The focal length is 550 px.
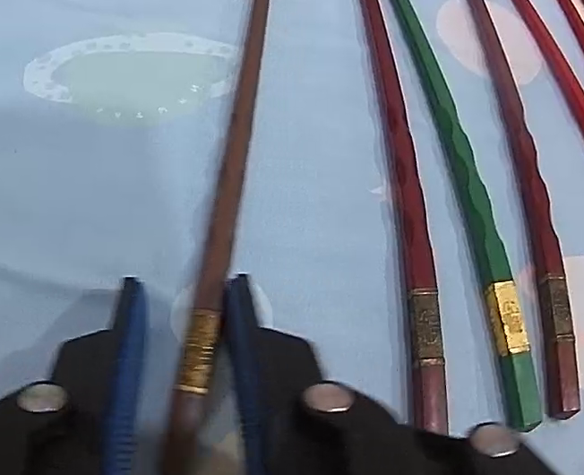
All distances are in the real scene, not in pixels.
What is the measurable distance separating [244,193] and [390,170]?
0.143ft

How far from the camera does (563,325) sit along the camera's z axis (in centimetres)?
14.0

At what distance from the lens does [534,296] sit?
147 mm

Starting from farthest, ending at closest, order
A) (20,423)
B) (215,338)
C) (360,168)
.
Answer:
(360,168), (215,338), (20,423)

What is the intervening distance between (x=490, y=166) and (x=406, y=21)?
0.064 metres

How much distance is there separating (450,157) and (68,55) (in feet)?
0.411

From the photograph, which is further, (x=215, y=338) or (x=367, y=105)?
(x=367, y=105)

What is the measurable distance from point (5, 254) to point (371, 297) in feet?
0.306

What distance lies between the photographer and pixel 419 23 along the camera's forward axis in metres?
0.188

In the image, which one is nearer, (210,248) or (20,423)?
(20,423)

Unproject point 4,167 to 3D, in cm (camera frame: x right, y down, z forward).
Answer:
(-7.9, -1.8, 13.7)

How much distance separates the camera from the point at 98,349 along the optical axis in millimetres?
92

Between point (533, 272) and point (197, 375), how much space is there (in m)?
0.097

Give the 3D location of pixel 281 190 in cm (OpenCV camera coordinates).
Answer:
(-0.3, -1.3, 14.9)

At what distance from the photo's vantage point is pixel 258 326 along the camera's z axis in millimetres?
106

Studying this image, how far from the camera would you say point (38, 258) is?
0.128 metres

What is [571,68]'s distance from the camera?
0.644ft

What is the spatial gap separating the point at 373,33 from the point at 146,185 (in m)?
0.097

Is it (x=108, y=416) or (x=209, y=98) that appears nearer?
(x=108, y=416)

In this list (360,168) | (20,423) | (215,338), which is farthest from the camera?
(360,168)

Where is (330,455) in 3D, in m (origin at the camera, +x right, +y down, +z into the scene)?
(0.007, 0.032, 0.078)

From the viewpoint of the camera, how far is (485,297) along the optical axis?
0.473 feet

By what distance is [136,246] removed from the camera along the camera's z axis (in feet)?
0.442
